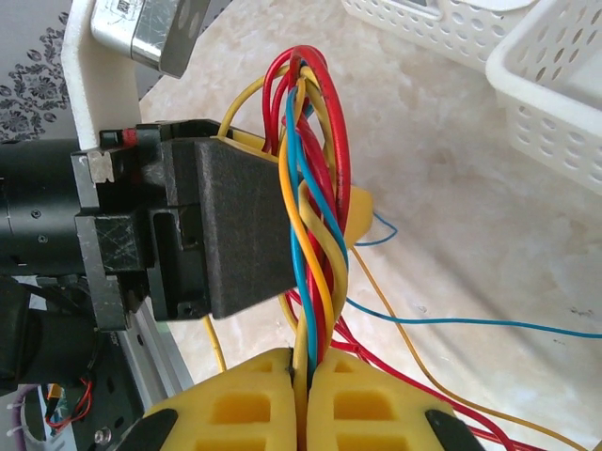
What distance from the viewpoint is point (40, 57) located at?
452 millimetres

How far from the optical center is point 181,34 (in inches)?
5.08

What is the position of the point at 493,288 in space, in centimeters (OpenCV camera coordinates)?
(11.7, 3.6, 22.4)

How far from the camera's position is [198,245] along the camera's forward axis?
11.8 cm

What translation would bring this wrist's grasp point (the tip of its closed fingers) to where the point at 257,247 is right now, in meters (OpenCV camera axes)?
(-0.015, -0.030, 0.024)

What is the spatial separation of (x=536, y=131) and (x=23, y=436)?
1.674 ft

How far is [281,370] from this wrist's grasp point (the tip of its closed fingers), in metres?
0.016

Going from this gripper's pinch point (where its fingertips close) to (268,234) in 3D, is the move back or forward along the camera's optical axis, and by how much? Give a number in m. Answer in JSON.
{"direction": "forward", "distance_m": 0.024}

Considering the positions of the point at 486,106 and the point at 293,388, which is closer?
the point at 293,388

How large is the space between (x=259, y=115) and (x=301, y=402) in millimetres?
339

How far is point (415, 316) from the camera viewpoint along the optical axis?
24.0 cm

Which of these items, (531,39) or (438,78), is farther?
(438,78)

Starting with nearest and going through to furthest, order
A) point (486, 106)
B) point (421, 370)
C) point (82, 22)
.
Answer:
point (82, 22)
point (421, 370)
point (486, 106)

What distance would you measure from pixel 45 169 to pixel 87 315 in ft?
0.903

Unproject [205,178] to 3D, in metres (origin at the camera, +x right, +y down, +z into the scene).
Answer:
(-0.028, -0.015, 0.109)

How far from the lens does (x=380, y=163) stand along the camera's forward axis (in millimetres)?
290

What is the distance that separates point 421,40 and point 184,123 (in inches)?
9.01

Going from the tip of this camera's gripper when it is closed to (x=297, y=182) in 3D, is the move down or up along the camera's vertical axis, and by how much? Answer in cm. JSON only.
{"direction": "up", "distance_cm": 4.5}

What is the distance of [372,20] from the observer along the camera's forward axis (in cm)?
32.8

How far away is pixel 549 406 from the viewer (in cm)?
19.4

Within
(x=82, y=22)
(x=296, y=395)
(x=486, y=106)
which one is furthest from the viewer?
(x=486, y=106)

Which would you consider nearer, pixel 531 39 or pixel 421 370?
pixel 531 39

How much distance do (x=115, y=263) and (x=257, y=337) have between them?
191 mm

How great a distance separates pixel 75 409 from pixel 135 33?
13.68 inches

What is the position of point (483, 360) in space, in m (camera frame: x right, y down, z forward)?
(0.107, 0.076, 0.214)

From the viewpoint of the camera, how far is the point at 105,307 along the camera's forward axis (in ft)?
0.382

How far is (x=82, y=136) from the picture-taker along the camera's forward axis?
0.409 feet
